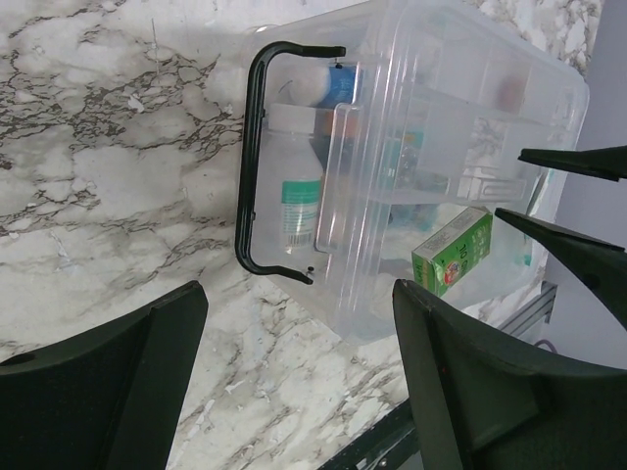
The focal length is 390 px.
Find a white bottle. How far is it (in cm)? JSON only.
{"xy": [288, 195], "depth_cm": 23.5}
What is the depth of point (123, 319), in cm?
10.2
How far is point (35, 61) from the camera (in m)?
0.18
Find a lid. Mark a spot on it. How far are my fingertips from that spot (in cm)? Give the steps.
Where the fingertips would meet: at (298, 288), depth ≈ 14.9 cm
Lid: at (288, 117), depth ≈ 23.1 cm
Ahead = object depth - fingertip depth = 23.1 - 14.9 = 8.2 cm
Right of the fingertips ≈ -1.0 cm
Down from the fingertips ≈ -9.2 cm
Total distance = sqrt(ahead^2 + right^2 + down^2) = sqrt(8.2^2 + (-1.0)^2 + (-9.2)^2) = 12.4 cm
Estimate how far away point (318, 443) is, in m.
0.42
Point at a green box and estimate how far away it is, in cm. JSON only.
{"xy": [447, 257], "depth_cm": 22.0}
